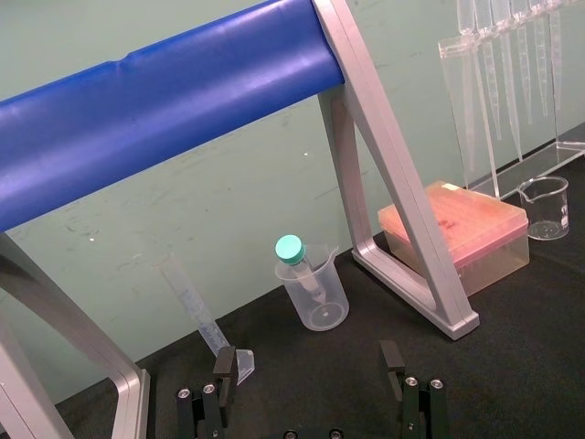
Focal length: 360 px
1. From this vantage point, how far off is the surface at x=370, y=170? Answer in a sentence.
The camera depth at the surface at x=370, y=170 is 0.732m.
2. From this vantage point, how far off is the surface at x=467, y=372? Answer in a sentence.
The camera depth at the surface at x=467, y=372 is 0.245m.
3. From this vantage point, how far off is the surface at x=188, y=398? Answer in a sentence.
The camera depth at the surface at x=188, y=398 is 0.145m.
4. From this vantage point, how far off is the surface at x=106, y=253? Answer in a sentence.
The camera depth at the surface at x=106, y=253 is 0.656m.
5. From this vantage point, how far off is the surface at x=112, y=370? Answer in a sentence.
The camera depth at the surface at x=112, y=370 is 0.367m.
6. From this vantage point, how far off is the surface at x=408, y=296? Answer in a sentence.
The camera depth at the surface at x=408, y=296 is 0.320m.
7. how far is the surface at x=370, y=170 from the surface at x=106, y=253 in real life
Answer in a sentence.
Measured point to point, the surface at x=106, y=253 and the surface at x=370, y=170 are 0.526m apart.
8. Measure the surface at x=188, y=398 to the surface at x=467, y=372, straight line. Answer in a sentence.
Taking depth into account, the surface at x=188, y=398 and the surface at x=467, y=372 are 0.191m apart.
